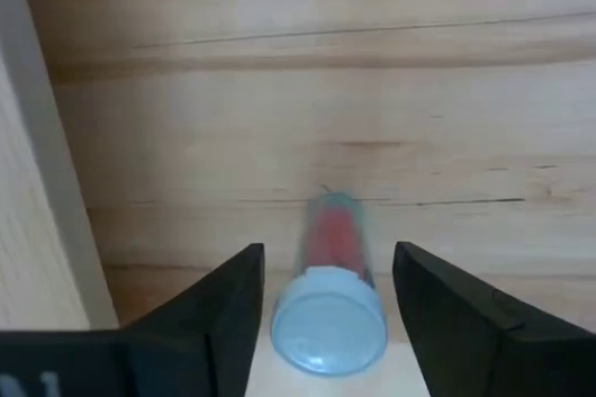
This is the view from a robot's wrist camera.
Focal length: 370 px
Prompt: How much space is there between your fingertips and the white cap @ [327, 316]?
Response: 24 mm

